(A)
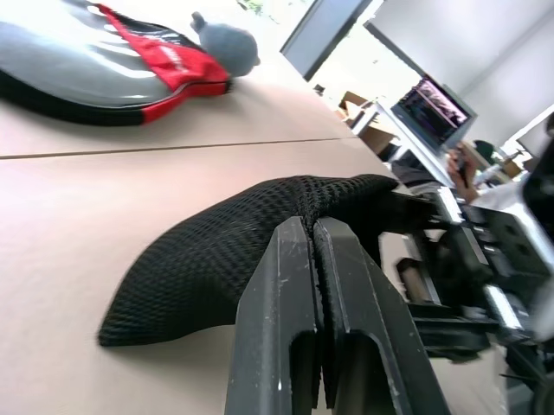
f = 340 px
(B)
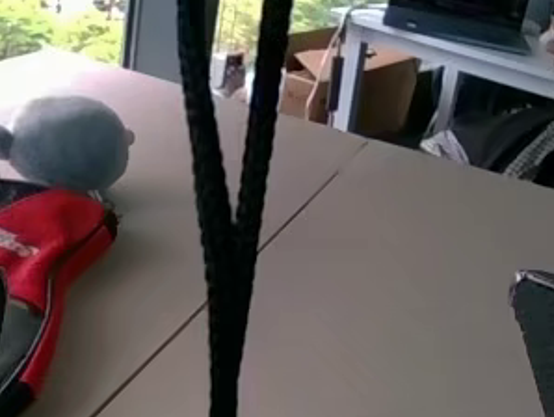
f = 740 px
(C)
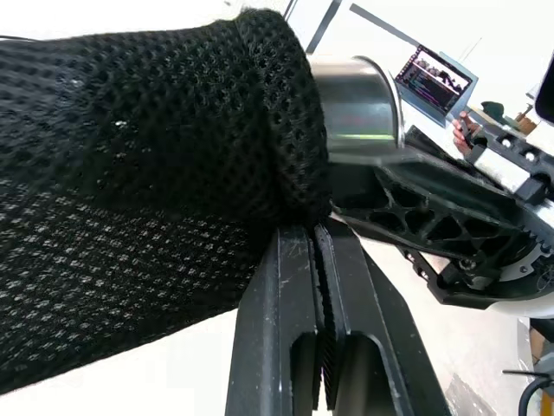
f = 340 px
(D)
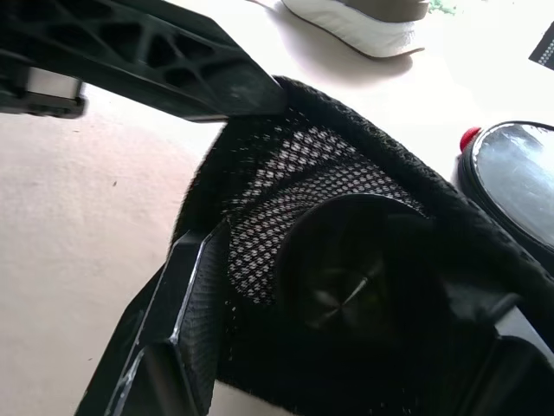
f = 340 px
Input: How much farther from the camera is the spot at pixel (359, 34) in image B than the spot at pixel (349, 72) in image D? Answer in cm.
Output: 99.4
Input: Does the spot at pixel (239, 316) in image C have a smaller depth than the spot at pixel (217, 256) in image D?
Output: yes
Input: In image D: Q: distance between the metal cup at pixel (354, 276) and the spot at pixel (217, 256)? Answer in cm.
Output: 5.0
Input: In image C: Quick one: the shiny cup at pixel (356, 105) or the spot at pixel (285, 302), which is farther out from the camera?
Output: shiny cup at pixel (356, 105)
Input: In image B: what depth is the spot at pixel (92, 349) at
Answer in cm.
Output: 34.6
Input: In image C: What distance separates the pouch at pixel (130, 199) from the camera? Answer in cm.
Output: 8.2
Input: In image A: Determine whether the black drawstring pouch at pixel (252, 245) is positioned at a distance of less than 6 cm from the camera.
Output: no
